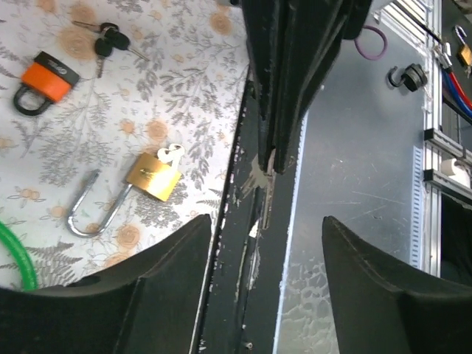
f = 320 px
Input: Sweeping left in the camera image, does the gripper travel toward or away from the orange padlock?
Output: toward
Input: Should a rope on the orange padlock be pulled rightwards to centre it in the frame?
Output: yes
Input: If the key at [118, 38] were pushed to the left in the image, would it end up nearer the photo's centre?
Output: no
